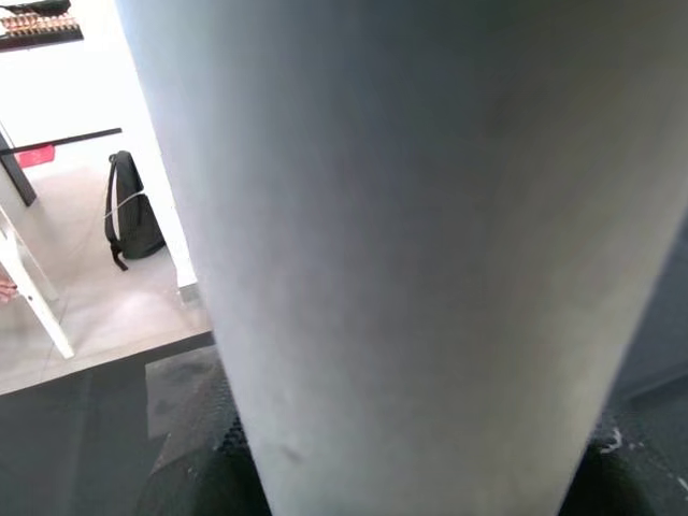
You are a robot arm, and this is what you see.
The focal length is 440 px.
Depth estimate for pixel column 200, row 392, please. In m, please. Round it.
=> ~0.07 meters
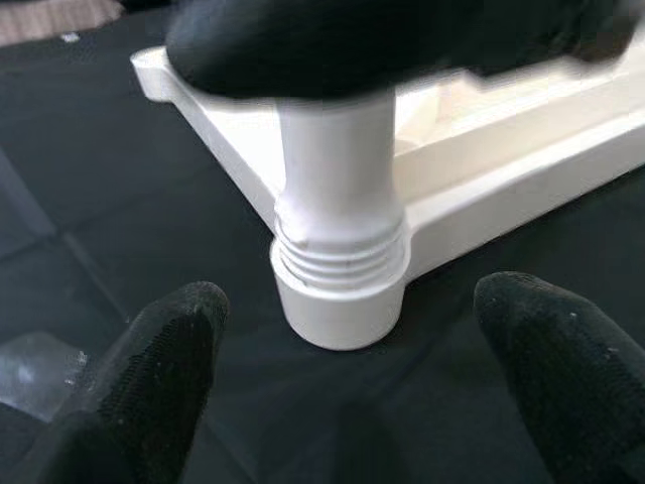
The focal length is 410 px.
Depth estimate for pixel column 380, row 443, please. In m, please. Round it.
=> ~0.14 meters
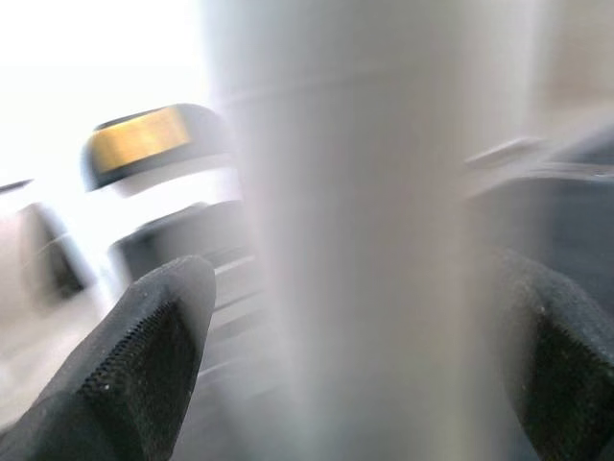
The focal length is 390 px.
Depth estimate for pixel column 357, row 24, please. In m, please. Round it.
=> ~0.06 meters
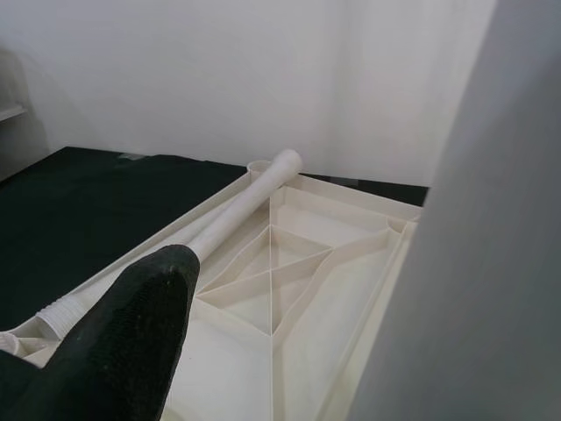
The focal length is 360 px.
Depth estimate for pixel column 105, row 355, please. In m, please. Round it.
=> ~0.06 meters
